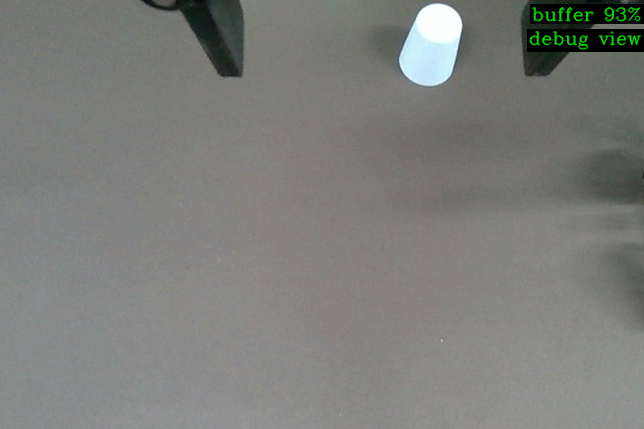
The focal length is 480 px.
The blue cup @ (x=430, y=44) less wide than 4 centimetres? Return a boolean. False
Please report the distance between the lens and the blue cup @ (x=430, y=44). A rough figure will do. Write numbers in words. Fifty-eight centimetres
